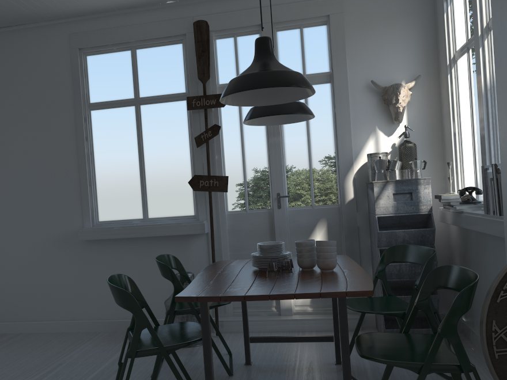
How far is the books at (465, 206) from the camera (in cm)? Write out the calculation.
Endpoints: (447, 205), (483, 204)
Physical span ≈ 30.0 cm
Span in pixels = √((483 - 447)² + (205 - 204)²) = 36 px
Focal length ≈ 510 px
Depth = focal length · physical span / span in pixels = 510 · 30.0 / 36 = 425.0 cm
